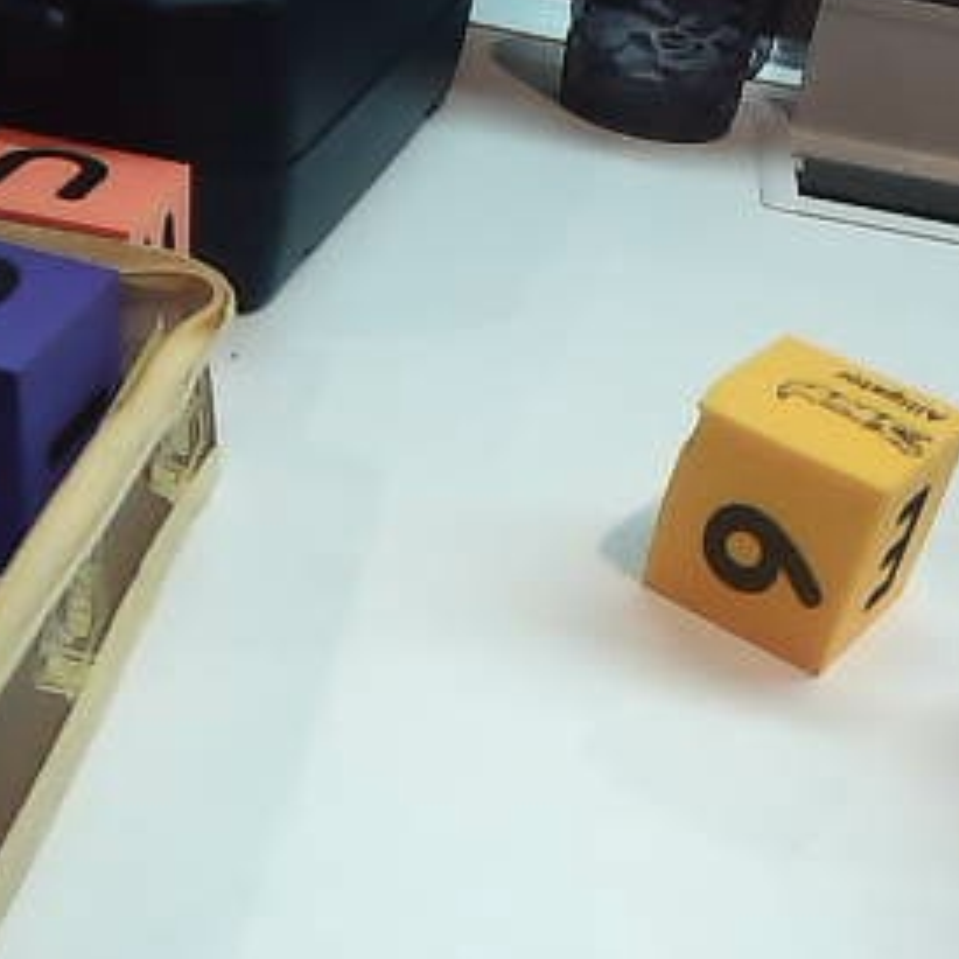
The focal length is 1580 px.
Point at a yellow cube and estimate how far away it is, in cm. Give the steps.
Location: (817, 463)
Edge pixels: (740, 636), (861, 364)
Size in the image = √((861 − 740)² + (636 − 364)²) = 298 px
Actual size ≈ 6.9 cm
Distance from the camera = focal length × actual size ÷ size in the image = 1580 × 6.9 ÷ 298 = 36.6 cm
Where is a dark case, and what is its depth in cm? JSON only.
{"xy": [250, 19], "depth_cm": 40.3}
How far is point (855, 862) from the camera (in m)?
0.31
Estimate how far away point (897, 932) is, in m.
0.30
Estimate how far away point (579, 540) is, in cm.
39.0
